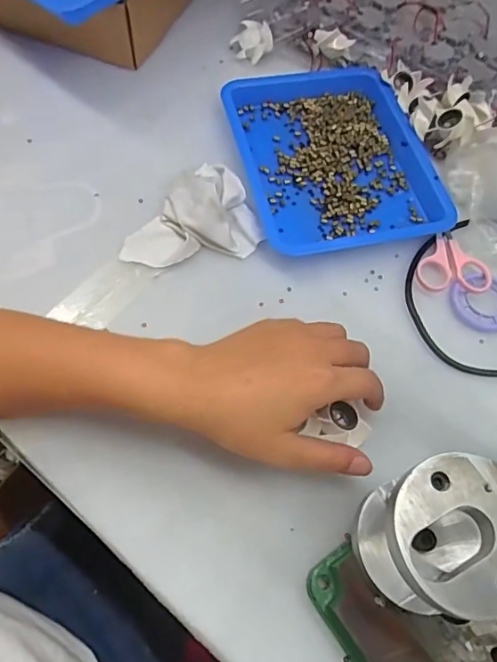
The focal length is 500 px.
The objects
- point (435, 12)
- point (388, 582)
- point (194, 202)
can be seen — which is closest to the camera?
point (388, 582)

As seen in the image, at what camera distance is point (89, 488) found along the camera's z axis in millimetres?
352

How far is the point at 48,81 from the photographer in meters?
0.532

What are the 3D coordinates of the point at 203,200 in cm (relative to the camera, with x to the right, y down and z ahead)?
(-3.8, -10.9, 41.9)

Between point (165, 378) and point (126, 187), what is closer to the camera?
point (165, 378)

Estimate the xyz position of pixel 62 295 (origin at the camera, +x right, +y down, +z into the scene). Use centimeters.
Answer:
(-15.6, -2.9, 42.0)

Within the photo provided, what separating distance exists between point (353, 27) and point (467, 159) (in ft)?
0.706

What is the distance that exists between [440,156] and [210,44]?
0.279 m

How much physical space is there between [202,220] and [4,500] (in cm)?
44.1

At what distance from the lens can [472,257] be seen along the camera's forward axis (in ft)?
1.463

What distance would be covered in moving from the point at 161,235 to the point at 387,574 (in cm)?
31.6

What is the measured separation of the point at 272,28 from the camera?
1.817ft

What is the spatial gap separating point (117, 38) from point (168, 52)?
7.8cm

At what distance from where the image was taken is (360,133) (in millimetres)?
509

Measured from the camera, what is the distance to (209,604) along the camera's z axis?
319 mm

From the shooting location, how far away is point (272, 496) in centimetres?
35.1

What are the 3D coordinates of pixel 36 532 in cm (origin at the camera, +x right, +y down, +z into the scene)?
(-21.7, 20.7, 51.3)

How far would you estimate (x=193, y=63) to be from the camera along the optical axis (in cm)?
53.8

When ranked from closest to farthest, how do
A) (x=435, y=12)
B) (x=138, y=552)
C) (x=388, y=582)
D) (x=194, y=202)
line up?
1. (x=388, y=582)
2. (x=138, y=552)
3. (x=194, y=202)
4. (x=435, y=12)

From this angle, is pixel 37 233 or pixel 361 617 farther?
pixel 37 233

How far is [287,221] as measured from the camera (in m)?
0.458

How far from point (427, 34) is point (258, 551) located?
0.555 metres

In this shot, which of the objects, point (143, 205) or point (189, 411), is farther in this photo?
point (143, 205)
